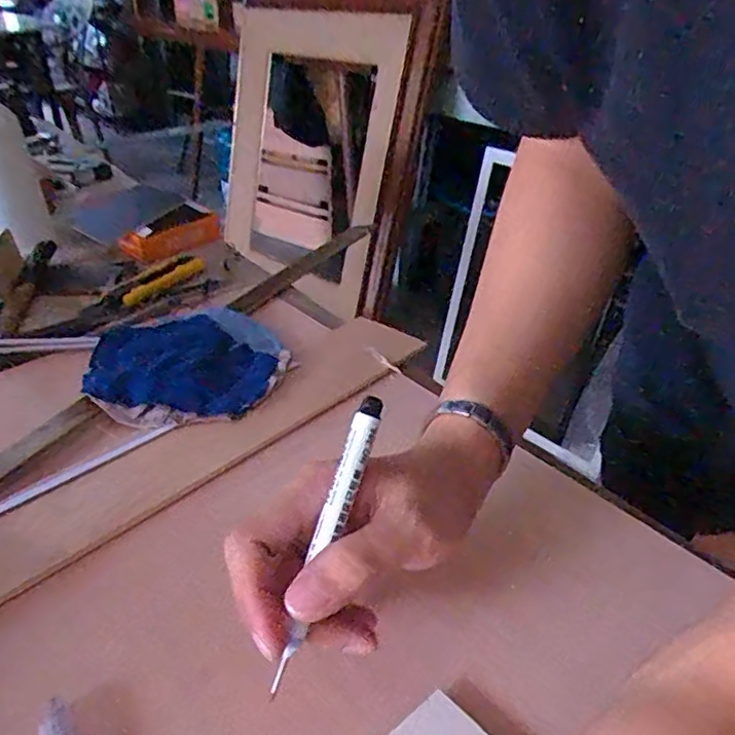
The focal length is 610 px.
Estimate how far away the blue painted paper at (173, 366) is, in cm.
49.1
